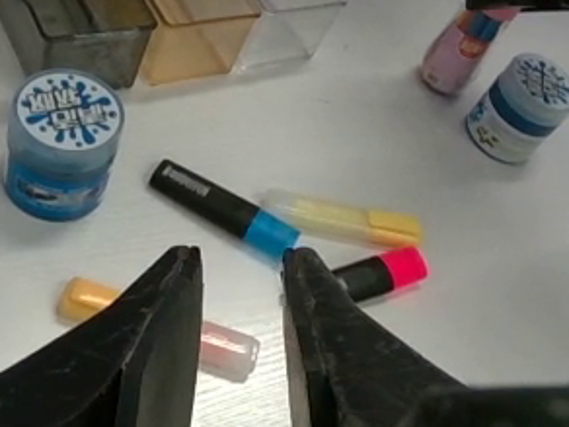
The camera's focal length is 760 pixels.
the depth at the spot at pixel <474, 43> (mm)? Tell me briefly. The estimated depth of the spot at pixel <474, 43> from the camera is 624mm.
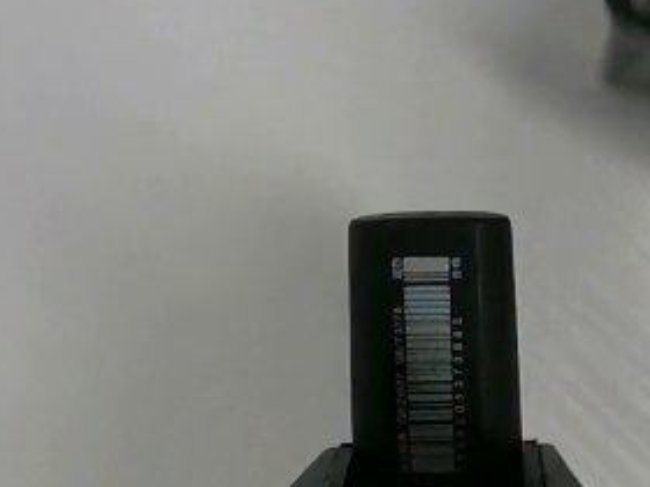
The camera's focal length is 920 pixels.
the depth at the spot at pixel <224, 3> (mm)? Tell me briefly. The estimated depth of the spot at pixel <224, 3> from the camera is 221mm.
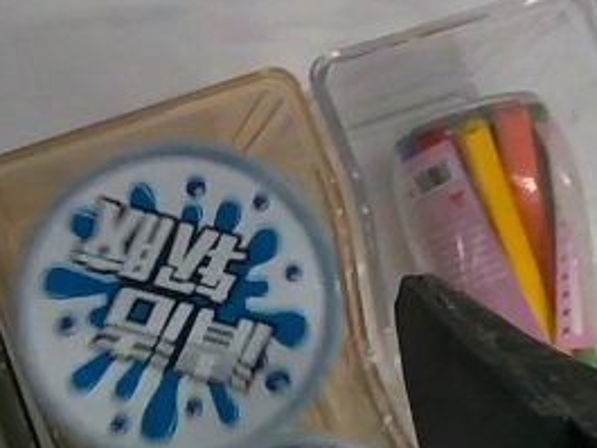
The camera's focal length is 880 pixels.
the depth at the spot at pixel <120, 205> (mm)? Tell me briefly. The estimated depth of the spot at pixel <120, 205> from the camera is 181mm.
